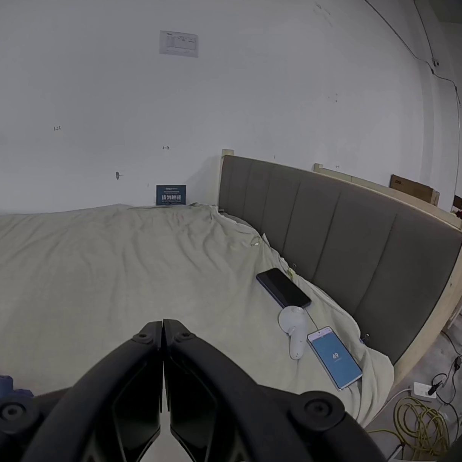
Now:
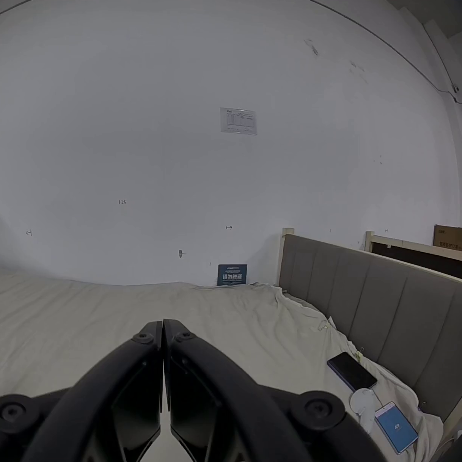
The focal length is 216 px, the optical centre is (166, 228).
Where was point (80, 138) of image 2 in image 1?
[15, 71]
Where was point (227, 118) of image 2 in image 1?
[167, 40]
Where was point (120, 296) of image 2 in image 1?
[58, 221]
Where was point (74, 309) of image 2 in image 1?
[12, 237]
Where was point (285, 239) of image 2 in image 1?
[224, 160]
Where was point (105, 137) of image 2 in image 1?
[40, 66]
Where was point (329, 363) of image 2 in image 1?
[258, 277]
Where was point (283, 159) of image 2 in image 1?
[226, 83]
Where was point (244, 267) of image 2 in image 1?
[183, 188]
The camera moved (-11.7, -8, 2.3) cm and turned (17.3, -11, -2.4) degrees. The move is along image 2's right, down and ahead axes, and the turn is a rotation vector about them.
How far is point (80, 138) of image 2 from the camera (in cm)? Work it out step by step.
Same point in image 1: (15, 71)
Lens distortion: too large to triangulate
Estimated depth ≈ 116.9 cm
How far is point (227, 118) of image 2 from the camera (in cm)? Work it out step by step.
Same point in image 1: (167, 40)
Lens distortion: too large to triangulate
Estimated depth ≈ 114.2 cm
